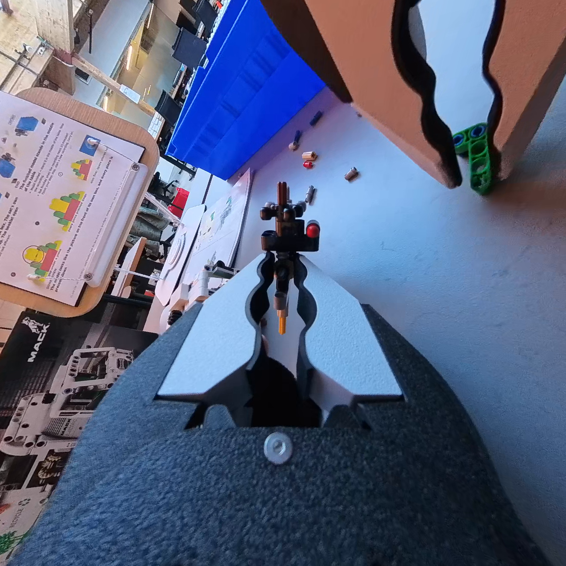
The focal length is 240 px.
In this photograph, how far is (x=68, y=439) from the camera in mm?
344

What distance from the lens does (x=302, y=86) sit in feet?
0.878

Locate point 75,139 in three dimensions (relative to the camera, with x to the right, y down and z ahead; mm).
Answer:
(-340, -235, 390)

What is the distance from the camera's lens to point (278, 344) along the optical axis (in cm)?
19.2

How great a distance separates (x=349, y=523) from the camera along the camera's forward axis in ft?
0.133

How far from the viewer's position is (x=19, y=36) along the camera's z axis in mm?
4645

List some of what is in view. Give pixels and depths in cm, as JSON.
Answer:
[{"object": "blue bin", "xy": [245, 92], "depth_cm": 27.7}, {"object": "small black lego assembly", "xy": [288, 235], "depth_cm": 12.2}, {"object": "beam", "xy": [478, 159], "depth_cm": 10.5}, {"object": "table", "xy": [429, 291], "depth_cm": 11.9}, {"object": "booklet", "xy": [220, 220], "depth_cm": 38.4}, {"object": "instruction board", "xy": [61, 196], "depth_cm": 38.3}]

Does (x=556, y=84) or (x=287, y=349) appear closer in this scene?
(x=556, y=84)

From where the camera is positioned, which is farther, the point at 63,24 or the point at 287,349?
the point at 63,24

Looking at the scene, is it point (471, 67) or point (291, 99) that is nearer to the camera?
point (471, 67)

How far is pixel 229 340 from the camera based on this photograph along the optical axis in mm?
80

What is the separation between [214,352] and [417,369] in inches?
2.44

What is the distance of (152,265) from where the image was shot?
6.130 feet

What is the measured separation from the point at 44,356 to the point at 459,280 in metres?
0.507

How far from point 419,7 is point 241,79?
0.562 ft

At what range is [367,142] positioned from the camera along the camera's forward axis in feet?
0.614

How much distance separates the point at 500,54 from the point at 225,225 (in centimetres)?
33.3

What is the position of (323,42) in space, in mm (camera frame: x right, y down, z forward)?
(14, -85, 84)
